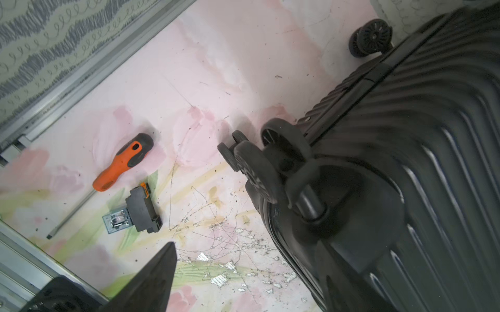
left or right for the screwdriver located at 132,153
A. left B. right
A
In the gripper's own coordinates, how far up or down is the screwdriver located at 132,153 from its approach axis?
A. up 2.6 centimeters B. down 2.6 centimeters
B
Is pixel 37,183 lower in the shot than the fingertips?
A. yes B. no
B
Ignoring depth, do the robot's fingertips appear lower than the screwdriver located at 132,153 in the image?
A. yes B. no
A
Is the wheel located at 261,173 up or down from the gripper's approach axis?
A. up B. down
A
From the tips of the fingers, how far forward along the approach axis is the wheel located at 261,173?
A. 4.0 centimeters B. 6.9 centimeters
A
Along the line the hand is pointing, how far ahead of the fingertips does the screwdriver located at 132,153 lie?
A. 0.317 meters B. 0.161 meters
B
